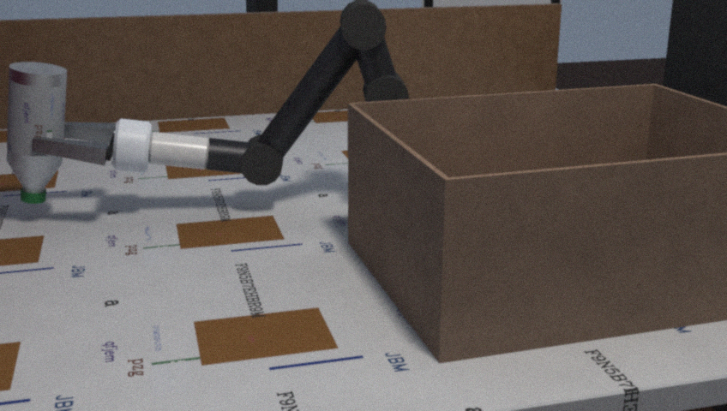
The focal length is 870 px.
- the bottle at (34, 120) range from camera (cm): 103
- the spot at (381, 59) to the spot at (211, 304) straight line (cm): 37
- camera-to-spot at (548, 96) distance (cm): 105
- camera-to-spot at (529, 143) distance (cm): 106
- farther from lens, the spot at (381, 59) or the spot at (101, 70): spot at (101, 70)
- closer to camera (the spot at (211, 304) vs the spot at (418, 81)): spot at (211, 304)
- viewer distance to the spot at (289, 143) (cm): 110
